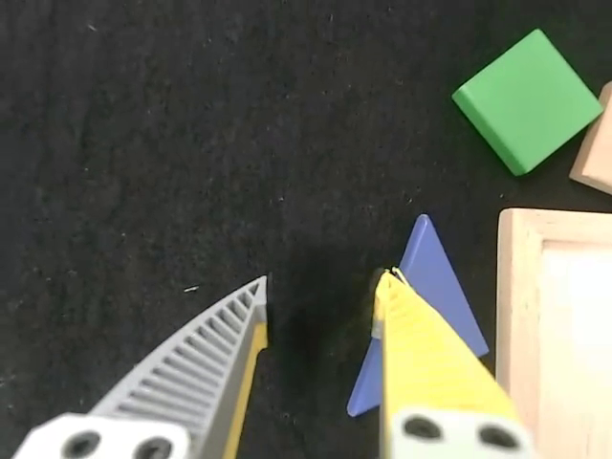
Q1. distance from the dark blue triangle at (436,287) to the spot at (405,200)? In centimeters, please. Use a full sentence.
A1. The distance of the dark blue triangle at (436,287) from the spot at (405,200) is about 3.0 cm.

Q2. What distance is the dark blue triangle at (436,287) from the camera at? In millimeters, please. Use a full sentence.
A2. The dark blue triangle at (436,287) lies at roughly 133 mm from the camera.

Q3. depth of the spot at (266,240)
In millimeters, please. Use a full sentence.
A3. The camera sees the spot at (266,240) at a depth of 141 mm.

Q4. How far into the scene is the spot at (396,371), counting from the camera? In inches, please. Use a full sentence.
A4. The depth of the spot at (396,371) is 3.6 in.

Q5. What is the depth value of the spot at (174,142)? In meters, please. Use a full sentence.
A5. In camera coordinates, the spot at (174,142) has a depth of 0.142 m.

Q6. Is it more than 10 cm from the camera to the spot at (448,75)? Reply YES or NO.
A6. YES.

